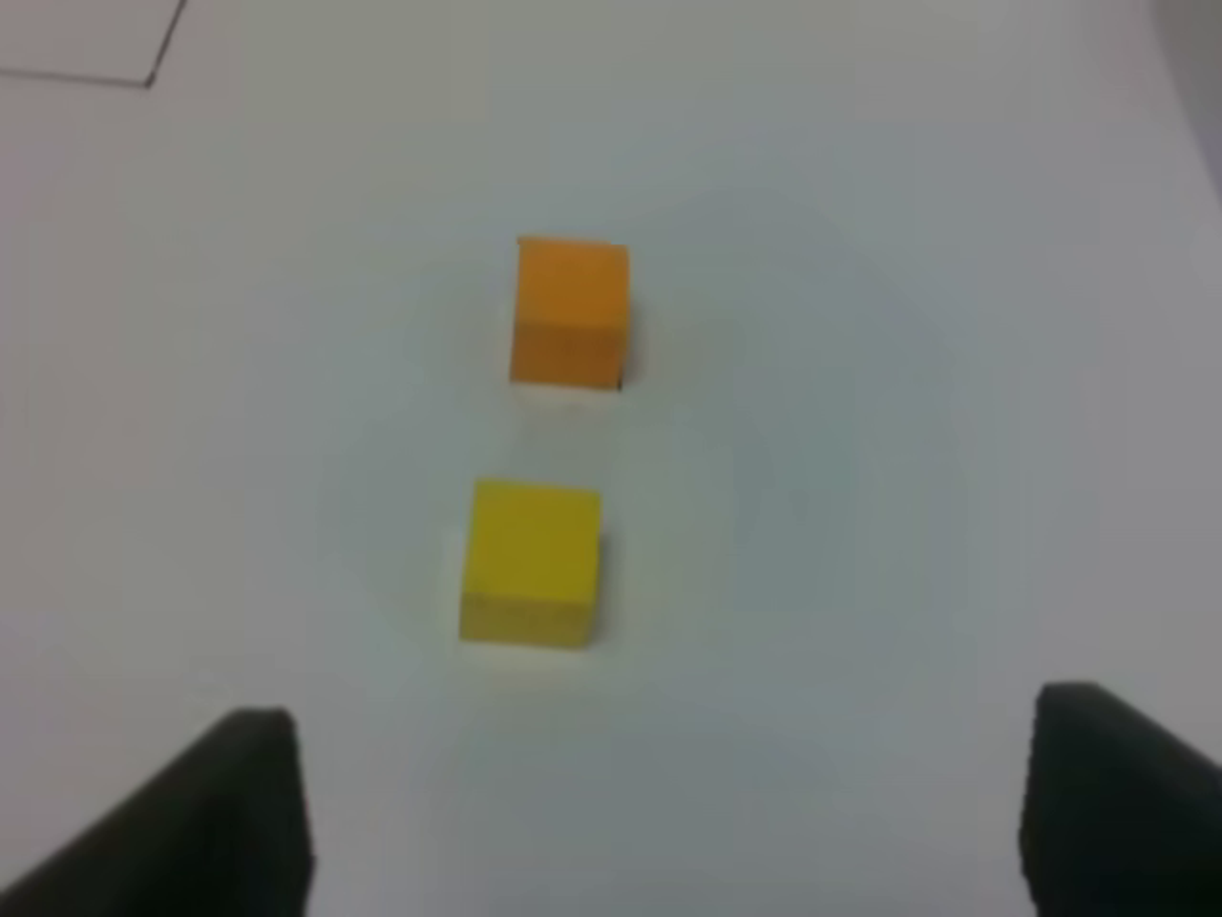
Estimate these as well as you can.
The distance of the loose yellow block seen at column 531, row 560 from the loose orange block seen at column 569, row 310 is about 10.0 centimeters.
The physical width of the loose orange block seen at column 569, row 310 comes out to 4.0 centimeters.
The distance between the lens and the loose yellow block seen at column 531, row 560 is 35.9 centimeters.
